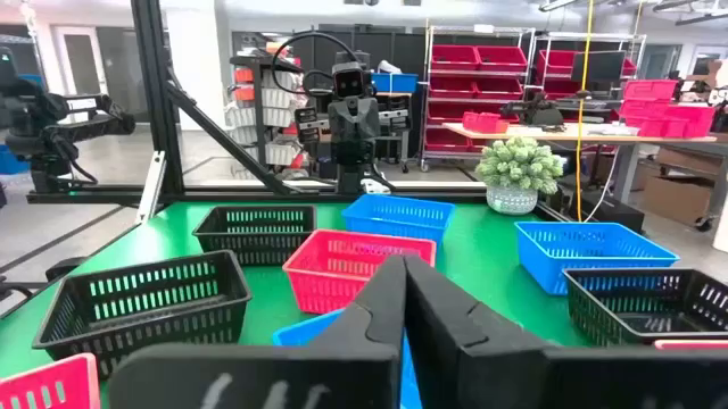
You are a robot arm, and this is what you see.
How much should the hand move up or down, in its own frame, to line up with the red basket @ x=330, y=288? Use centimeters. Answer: Down by 14.8 cm
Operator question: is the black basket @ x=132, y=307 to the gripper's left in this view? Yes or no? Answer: Yes
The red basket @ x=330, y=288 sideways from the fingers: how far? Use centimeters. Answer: Left by 4.5 cm
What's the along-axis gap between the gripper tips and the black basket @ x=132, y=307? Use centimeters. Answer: 21.6 cm
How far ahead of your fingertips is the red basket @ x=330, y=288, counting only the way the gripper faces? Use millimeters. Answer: 220 mm
